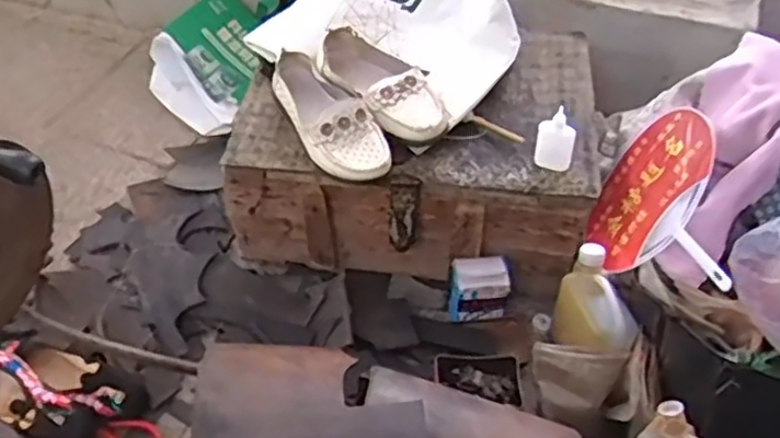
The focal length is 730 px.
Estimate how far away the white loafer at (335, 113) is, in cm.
93.5
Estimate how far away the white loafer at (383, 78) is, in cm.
95.0
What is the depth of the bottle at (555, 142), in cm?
87.6
